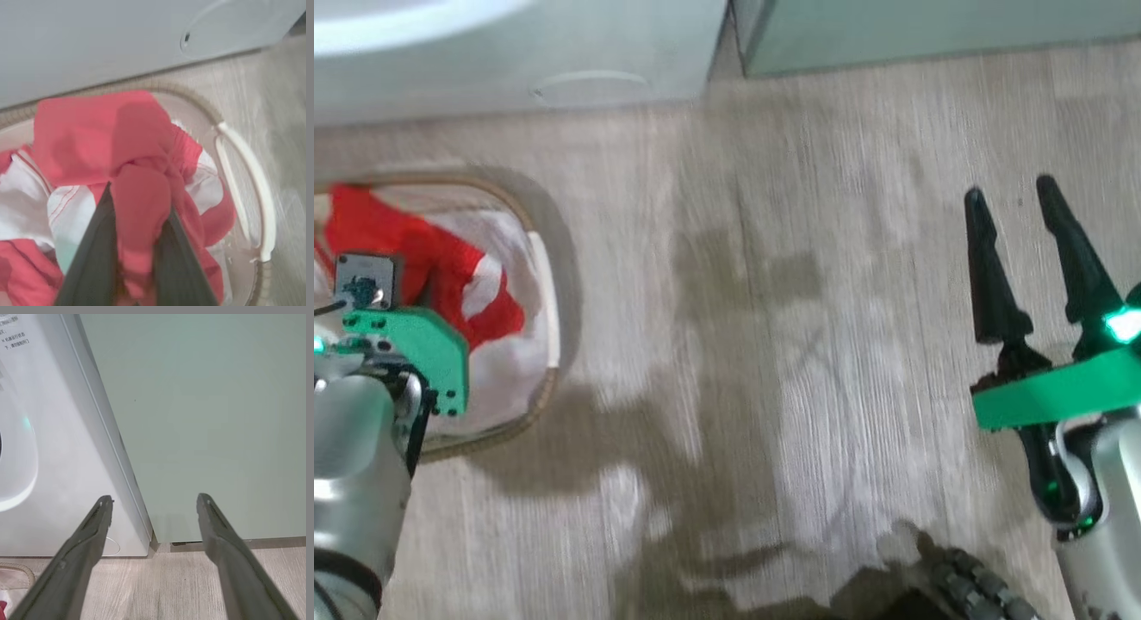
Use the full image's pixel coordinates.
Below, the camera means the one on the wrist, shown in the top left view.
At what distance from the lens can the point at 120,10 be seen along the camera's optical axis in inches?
7.76

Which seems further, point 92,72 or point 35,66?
point 92,72

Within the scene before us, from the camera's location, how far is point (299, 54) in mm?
369

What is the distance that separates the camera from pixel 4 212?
18.7 centimetres

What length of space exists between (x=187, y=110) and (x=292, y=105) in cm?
24.9

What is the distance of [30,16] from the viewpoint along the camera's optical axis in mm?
177

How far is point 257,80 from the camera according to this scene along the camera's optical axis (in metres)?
0.363

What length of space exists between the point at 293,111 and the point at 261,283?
0.291 meters

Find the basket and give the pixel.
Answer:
[256, 191]

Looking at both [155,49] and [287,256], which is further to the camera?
[287,256]

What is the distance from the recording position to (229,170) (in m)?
0.185

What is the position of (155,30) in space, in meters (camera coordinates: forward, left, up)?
(0.236, -0.002, 0.141)

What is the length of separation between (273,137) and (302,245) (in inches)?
6.56

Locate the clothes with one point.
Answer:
[92, 132]

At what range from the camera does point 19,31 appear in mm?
190

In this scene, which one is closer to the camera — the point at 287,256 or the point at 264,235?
the point at 264,235

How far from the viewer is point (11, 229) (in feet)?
0.603

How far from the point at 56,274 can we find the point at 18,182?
3.99 inches

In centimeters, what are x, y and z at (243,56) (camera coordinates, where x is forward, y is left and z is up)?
(37.0, -16.0, 17.0)
